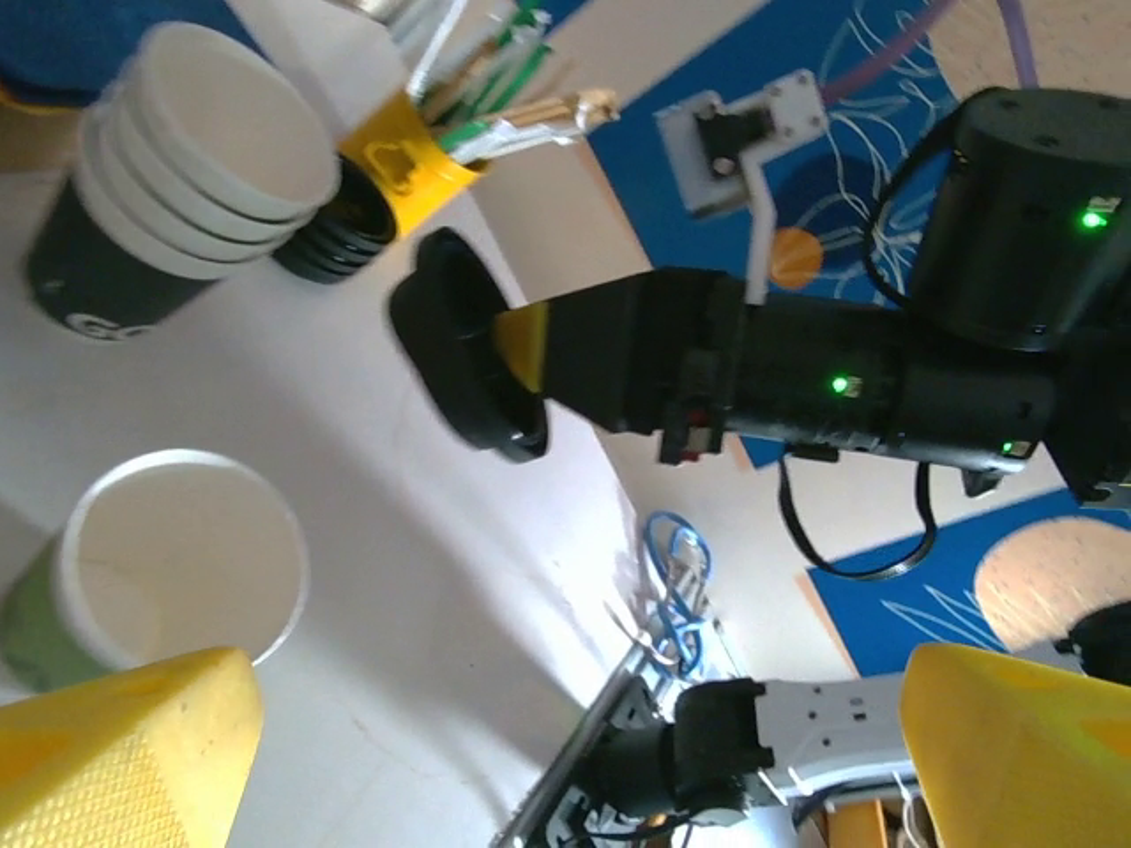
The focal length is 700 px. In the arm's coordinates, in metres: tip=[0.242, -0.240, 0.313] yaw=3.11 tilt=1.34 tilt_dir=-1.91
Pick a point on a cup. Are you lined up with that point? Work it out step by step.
Cup: pixel (147, 560)
Going straight down, the gripper lands: left of the picture
Gap right in the picture ≈ 0.012 m
Gap up in the picture ≈ 0.120 m
Picture right, in the arm's axes = (cos(yaw), sin(yaw)) = (cos(3.11), sin(3.11)) = (-1.000, 0.032)
Picture up, in the arm's axes = (-sin(yaw), cos(yaw)) = (-0.032, -1.000)
Move = gap right × picture right + gap up × picture up = 0.012 × (-1.000, 0.032) + 0.120 × (-0.032, -1.000) = (-0.016, -0.120) m
Target = tip + move = (0.242, -0.240) + (-0.016, -0.120) = (0.226, -0.360) m
Length of the move = √((-0.016)² + (-0.120)²) = 0.121 m
Lined up (within 0.02 m)? 0.121 ≥ 0.02, so no
